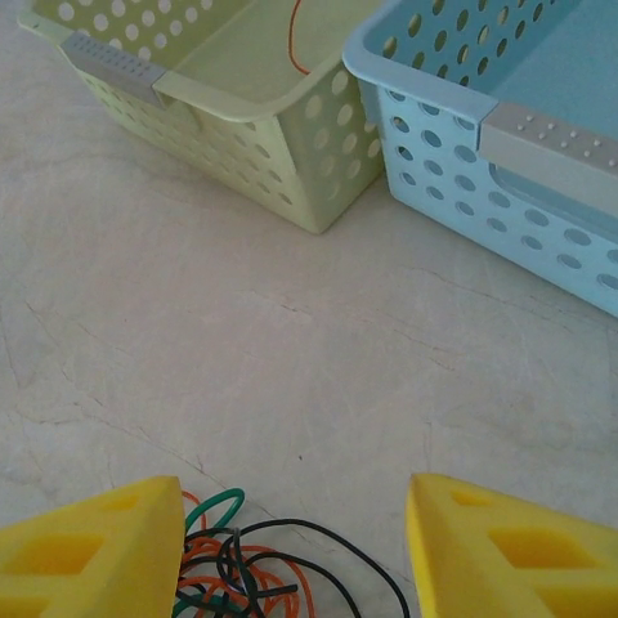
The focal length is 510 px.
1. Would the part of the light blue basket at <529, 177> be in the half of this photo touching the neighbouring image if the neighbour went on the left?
no
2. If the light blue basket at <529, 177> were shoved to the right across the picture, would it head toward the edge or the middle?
the edge
